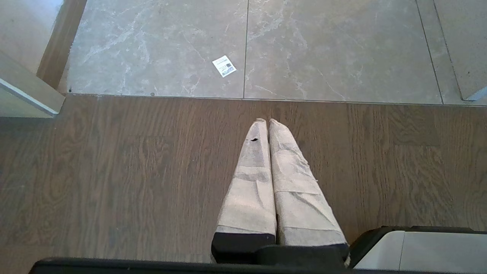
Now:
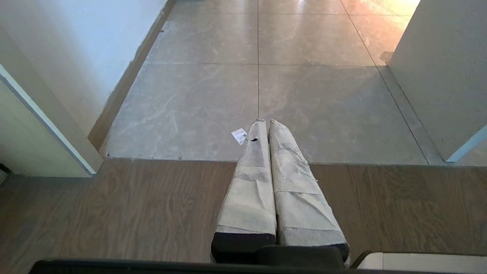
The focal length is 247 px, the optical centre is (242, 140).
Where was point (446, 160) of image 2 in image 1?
[465, 98]
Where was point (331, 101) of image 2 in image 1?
[339, 18]
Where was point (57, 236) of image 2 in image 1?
[27, 182]
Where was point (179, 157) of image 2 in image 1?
[152, 93]
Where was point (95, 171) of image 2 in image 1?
[56, 111]
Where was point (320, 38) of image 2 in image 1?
out of view
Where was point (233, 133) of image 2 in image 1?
[215, 62]
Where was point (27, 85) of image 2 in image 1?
out of view
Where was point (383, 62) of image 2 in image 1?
out of view
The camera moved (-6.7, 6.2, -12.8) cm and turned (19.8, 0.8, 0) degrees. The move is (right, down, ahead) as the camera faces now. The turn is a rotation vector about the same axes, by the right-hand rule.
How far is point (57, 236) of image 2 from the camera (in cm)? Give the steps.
In image 1: (27, 182)
Lens distortion: small
Corrected for the turn = (27, 182) rotated by (-19.8, -0.8, 0) degrees = (-9, 281)
Disparity in x = -9 − 57 = -66 px
Pixels from centre = -9 − 242 = -251 px
Depth = (focal length × move right − pixels from centre × move ahead) ÷ disparity = (247 × (-6.7) − (-251) × (-12.8)) ÷ (-66) = (-1654.9 − 3212.8) ÷ (-66) = -4867.7 ÷ (-66) = 73.8 cm
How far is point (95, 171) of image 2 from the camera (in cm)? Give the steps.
In image 1: (56, 111)
Lens distortion: small
Corrected for the turn = (56, 111) rotated by (-19.8, -0.8, 0) degrees = (47, 198)
Disparity in x = 47 − 95 = -48 px
Pixels from centre = 47 − 242 = -195 px
Depth = (focal length × move right − pixels from centre × move ahead) ÷ disparity = (247 × (-6.7) − (-195) × (-12.8)) ÷ (-48) = (-1654.9 − 2496) ÷ (-48) = -4150.9 ÷ (-48) = 86.5 cm
